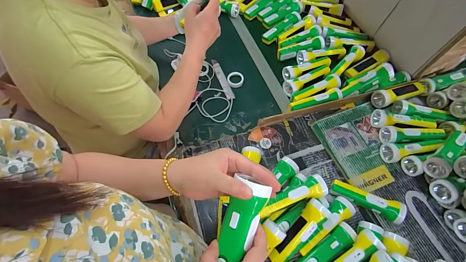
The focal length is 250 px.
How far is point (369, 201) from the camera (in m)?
0.604
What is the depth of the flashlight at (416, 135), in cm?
72.0
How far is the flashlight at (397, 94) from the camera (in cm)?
78.7
